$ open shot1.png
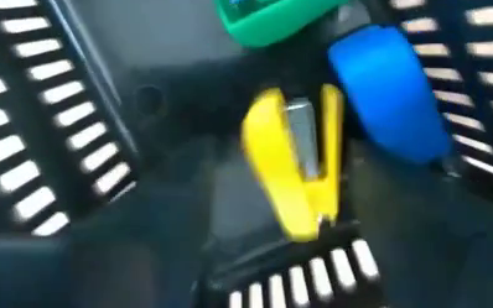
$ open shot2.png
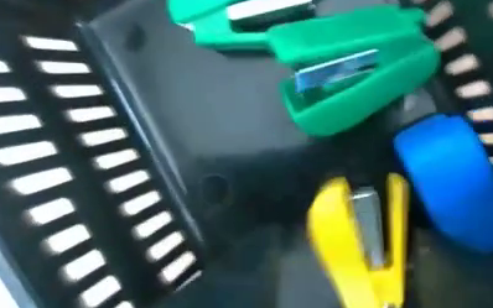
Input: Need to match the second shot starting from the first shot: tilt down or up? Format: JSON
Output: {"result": "up"}
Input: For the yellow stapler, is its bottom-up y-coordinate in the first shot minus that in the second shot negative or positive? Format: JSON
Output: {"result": "positive"}
